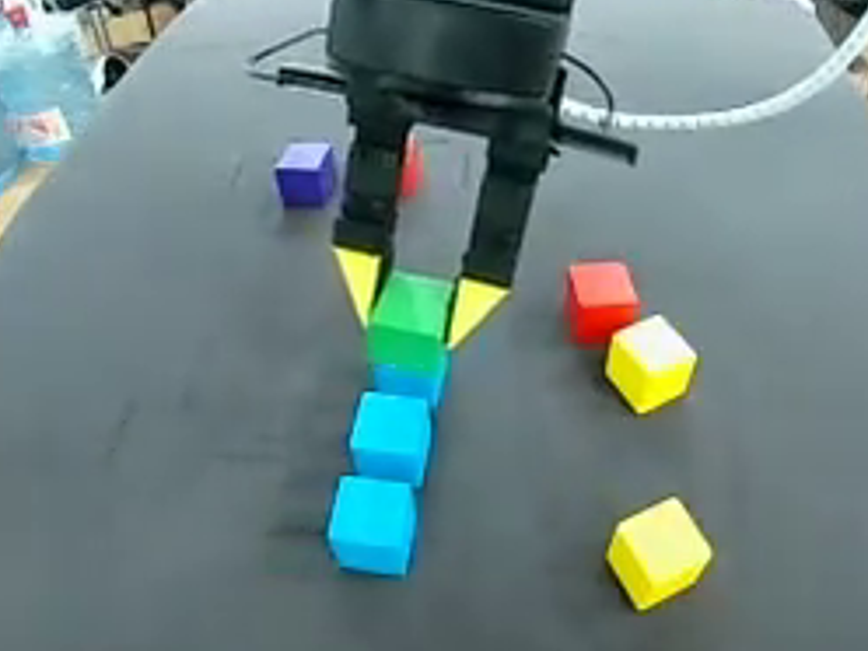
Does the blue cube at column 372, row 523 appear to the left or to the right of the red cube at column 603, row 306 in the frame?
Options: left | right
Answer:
left
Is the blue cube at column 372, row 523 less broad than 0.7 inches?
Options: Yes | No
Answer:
No
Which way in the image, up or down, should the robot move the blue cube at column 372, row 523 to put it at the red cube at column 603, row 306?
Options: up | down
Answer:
up
